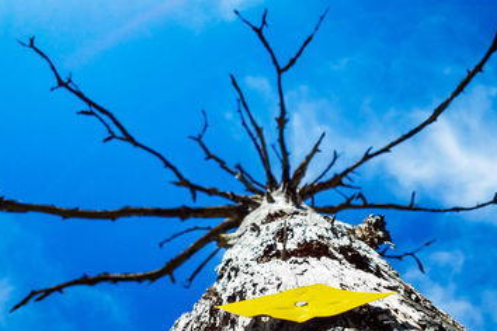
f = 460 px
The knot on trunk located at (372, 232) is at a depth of 33.5in.
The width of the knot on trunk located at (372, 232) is 2.8in.
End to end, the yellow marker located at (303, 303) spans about 6.3in.
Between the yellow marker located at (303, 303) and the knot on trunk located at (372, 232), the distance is 18.0in.
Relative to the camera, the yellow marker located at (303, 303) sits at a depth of 16.8in.
